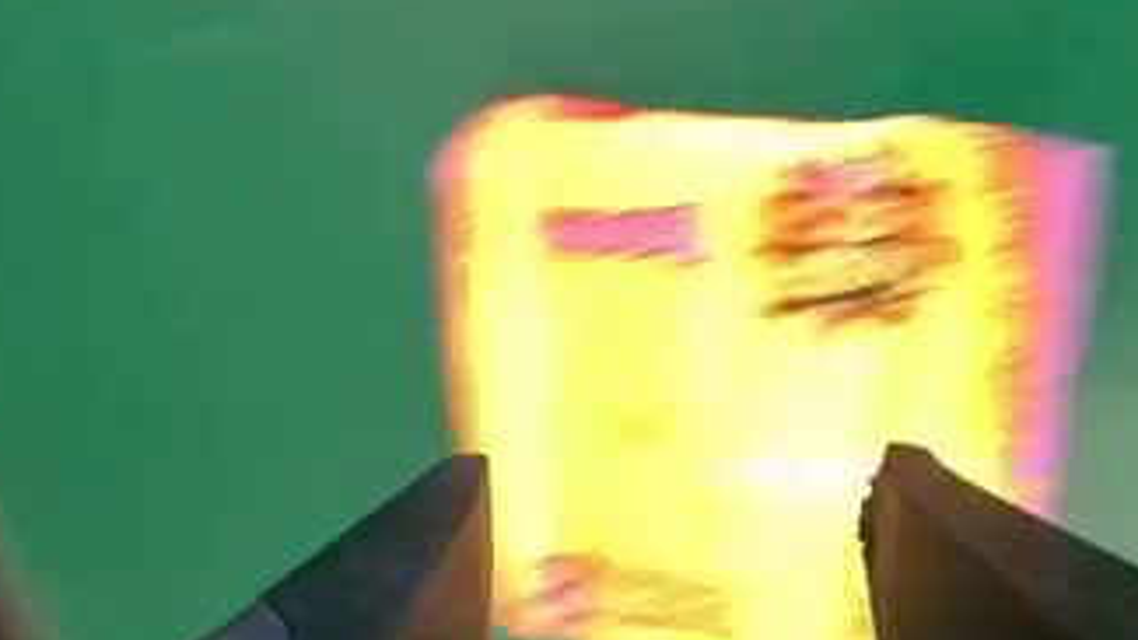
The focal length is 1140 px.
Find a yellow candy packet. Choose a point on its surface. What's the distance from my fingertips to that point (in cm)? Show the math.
Where the fingertips would meet: at (693, 500), depth ≈ 10.9 cm
Yellow candy packet: at (754, 299), depth ≈ 14.2 cm
Forward = object depth - fingertip depth = 14.2 - 10.9 = 3.3 cm
Right of the fingertips ≈ 1.1 cm
Down from the fingertips ≈ -2.0 cm
Straight-line distance = √(forward² + right² + down²) = √(3.3² + 1.1² + (-2.0)²) = 4.0 cm
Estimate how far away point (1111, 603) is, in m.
0.07
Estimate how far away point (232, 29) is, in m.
0.16
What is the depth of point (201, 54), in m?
0.16
